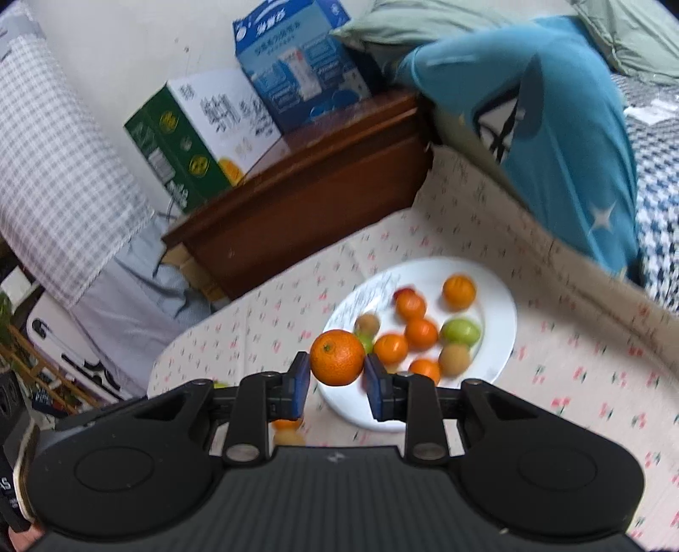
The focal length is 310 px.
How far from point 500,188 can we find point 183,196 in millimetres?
445

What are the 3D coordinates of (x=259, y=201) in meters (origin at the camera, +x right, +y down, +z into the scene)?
(-0.116, -0.128, 0.467)

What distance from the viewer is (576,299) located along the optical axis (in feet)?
0.68

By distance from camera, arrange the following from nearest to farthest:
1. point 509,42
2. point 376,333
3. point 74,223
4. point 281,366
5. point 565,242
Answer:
point 509,42 → point 565,242 → point 376,333 → point 281,366 → point 74,223

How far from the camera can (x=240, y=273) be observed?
0.55 meters

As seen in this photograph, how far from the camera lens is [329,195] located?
0.47 meters

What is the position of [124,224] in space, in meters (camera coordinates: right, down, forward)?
(-0.504, -0.143, 0.626)

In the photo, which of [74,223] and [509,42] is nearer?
[509,42]

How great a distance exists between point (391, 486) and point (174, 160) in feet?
1.63

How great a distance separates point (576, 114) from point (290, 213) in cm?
41.7

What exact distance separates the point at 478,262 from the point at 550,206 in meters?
0.15

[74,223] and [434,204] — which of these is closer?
[434,204]

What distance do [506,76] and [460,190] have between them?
20.0cm

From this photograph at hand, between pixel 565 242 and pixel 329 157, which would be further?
pixel 329 157

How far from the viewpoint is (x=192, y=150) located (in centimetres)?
40.2

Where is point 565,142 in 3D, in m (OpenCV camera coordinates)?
(0.144, -0.088, 0.143)

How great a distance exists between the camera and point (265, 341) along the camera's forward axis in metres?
0.41

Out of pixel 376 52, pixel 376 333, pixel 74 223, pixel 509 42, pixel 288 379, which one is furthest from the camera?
pixel 74 223

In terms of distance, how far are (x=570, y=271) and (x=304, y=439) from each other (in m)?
0.27

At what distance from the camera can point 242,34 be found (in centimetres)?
51.0

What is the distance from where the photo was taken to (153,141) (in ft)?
1.28

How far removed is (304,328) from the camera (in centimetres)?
39.1

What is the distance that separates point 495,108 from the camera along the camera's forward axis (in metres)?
0.20
